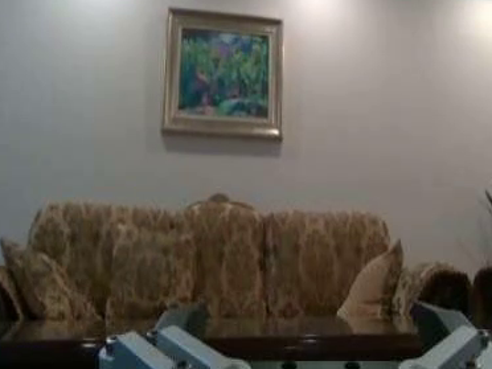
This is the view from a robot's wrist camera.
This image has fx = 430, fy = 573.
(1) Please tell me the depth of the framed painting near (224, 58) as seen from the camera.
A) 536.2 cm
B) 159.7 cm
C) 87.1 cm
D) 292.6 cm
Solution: D
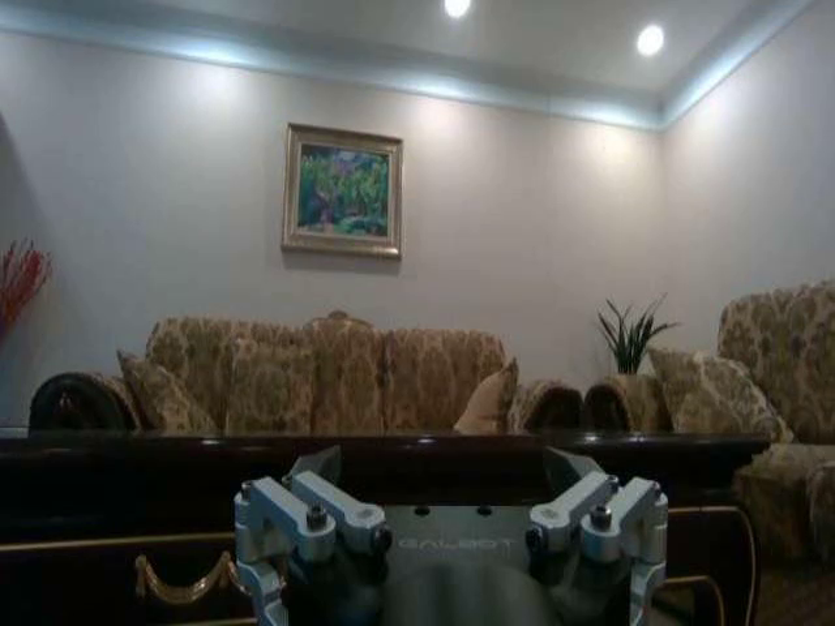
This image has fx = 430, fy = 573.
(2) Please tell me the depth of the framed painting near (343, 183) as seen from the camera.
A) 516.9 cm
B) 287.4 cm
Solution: B
